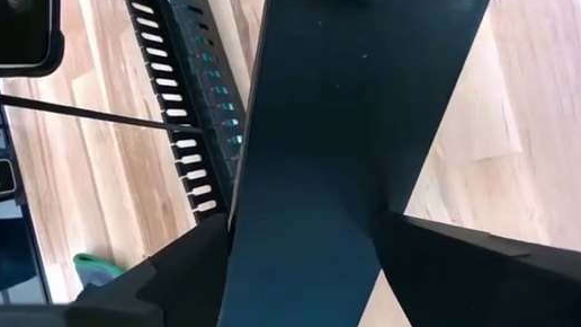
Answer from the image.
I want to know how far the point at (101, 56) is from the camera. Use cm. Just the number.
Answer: 37.4
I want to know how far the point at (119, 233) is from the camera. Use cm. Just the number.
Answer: 39.3
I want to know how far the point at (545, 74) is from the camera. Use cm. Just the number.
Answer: 22.9
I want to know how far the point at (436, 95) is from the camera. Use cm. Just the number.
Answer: 9.1
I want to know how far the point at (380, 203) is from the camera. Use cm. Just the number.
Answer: 10.2
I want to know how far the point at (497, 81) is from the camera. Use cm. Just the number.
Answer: 23.9
